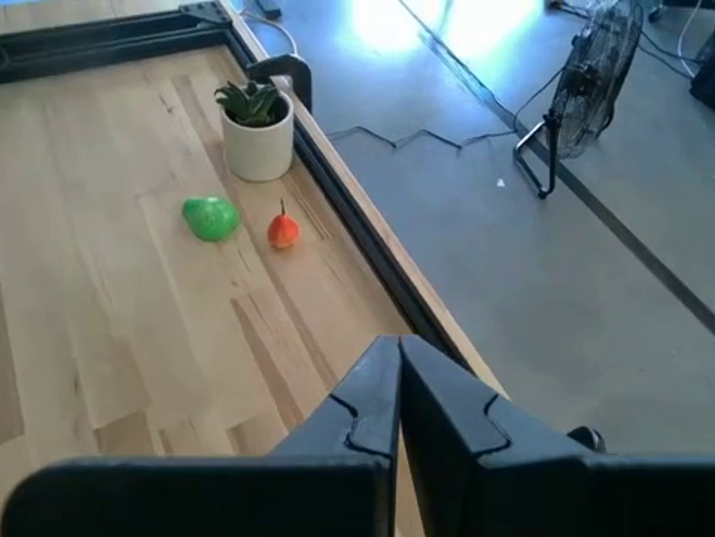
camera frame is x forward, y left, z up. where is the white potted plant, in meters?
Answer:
(0.493, 0.103, 0.169)
